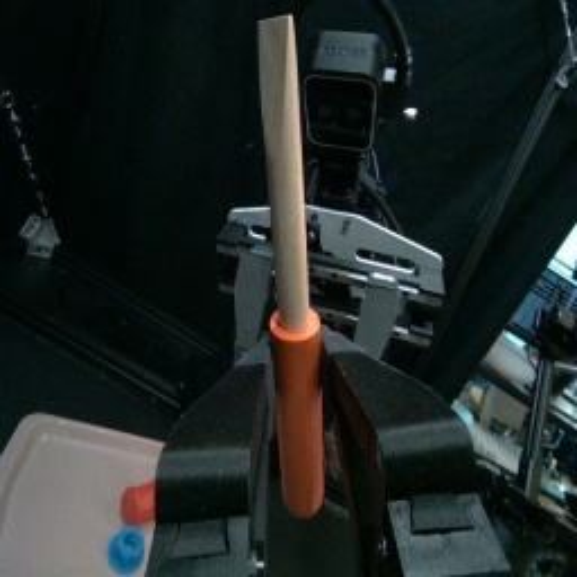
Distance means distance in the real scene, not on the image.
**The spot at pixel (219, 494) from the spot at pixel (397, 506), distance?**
The vector from the spot at pixel (219, 494) to the spot at pixel (397, 506) has a length of 1.4 inches.

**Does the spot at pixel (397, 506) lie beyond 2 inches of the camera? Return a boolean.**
true

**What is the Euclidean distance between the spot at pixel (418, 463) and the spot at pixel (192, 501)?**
A straight line from the spot at pixel (418, 463) to the spot at pixel (192, 501) would be 1.8 inches long.

